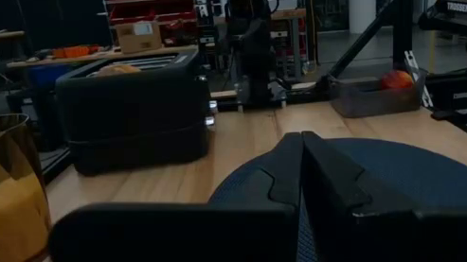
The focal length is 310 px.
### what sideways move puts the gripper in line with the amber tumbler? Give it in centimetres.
left 30.3 centimetres

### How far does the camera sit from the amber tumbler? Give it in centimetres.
33.3 centimetres

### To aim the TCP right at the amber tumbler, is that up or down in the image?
down

